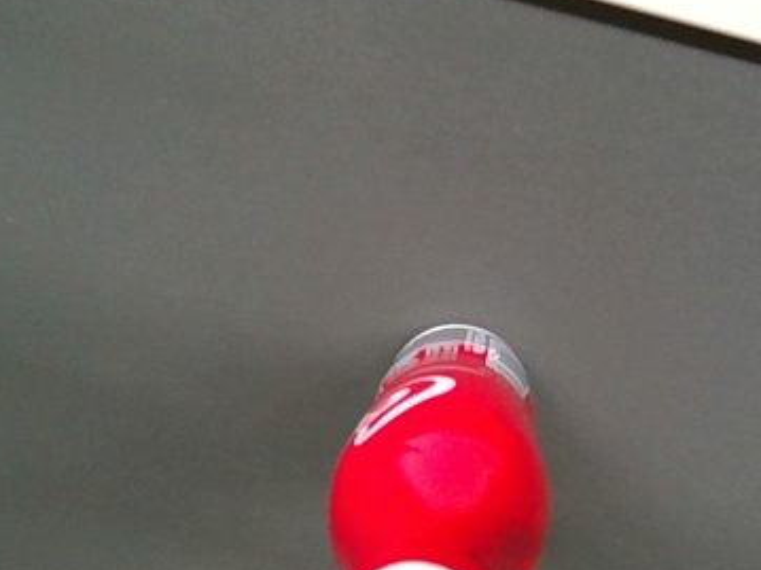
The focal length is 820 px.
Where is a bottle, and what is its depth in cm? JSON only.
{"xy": [439, 501], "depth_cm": 15.2}
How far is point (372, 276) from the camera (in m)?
0.285
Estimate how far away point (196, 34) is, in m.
0.273
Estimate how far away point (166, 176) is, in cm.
28.1
